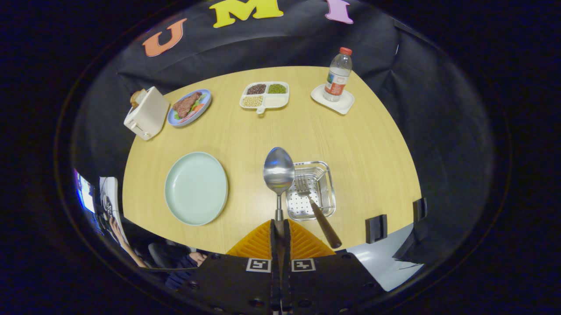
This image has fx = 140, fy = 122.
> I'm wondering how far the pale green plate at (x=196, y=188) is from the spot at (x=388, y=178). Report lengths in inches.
It's about 20.1 in.
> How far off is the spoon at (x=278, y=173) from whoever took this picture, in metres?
Maybe 0.159 m.
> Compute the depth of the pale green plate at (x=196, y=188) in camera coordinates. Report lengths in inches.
It's 12.0 in away.
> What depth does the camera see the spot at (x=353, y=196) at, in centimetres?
Roughly 29.2 cm from the viewpoint.
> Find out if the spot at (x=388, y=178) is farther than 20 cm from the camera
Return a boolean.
True
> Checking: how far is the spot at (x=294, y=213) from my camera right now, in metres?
The spot at (x=294, y=213) sits about 0.277 m away.
